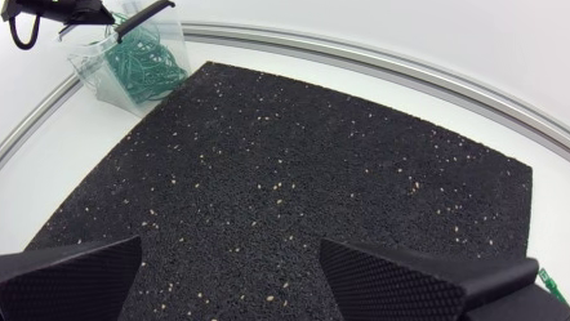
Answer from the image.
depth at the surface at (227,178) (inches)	14.1
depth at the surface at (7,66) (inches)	17.4
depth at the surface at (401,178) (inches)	13.0
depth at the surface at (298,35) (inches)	20.8
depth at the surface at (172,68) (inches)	19.3
